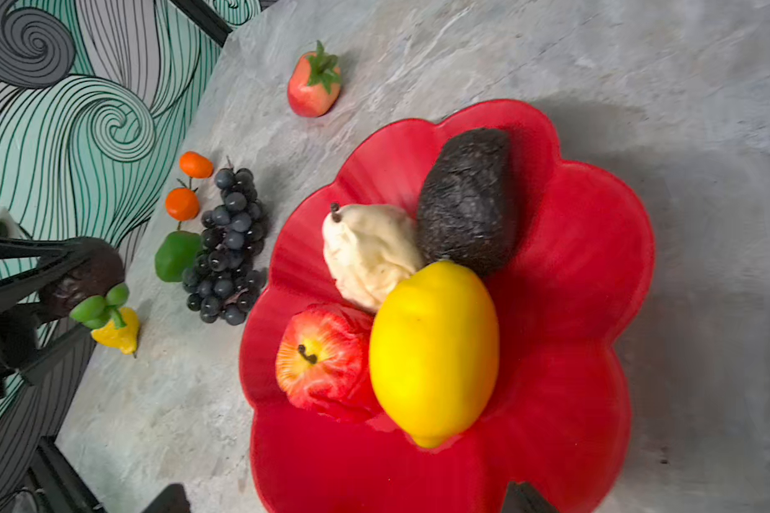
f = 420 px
Operator: What's the actual width across the big smooth lemon? Round it.
Robot: around 7 cm
